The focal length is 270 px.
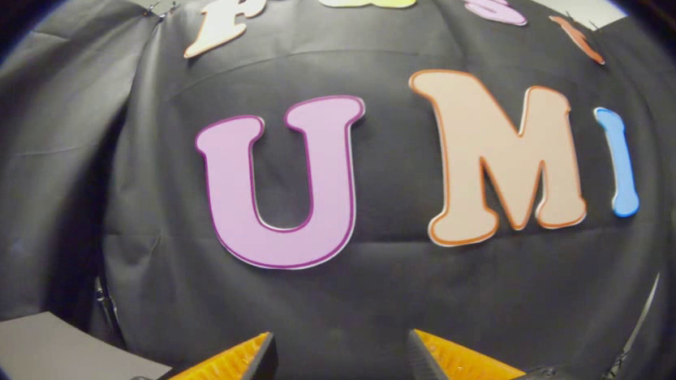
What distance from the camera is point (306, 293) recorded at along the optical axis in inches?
14.77

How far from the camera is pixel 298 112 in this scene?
1.274 feet

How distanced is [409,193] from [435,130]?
0.113 metres

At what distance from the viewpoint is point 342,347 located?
356 mm

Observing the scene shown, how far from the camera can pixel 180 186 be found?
1.411ft

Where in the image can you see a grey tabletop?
[49, 360]

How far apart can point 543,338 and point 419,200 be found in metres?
0.394

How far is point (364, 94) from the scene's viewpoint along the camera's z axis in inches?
14.93

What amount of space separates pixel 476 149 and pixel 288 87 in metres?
0.308

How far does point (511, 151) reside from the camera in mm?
330

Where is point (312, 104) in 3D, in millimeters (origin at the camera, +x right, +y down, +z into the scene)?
(-39, -150, 386)

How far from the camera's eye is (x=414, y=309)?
34.6 cm

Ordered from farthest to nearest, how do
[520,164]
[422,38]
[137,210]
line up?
1. [137,210]
2. [422,38]
3. [520,164]

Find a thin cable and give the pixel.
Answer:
(639,324)

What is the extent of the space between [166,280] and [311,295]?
303mm

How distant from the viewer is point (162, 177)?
43.8cm

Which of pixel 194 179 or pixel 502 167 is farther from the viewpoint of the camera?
pixel 194 179

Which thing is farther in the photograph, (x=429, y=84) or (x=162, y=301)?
(x=162, y=301)

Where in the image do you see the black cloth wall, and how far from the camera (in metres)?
(346,315), 0.362 metres

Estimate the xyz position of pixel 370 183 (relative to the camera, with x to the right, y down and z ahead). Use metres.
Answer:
(0.044, -0.011, 0.364)
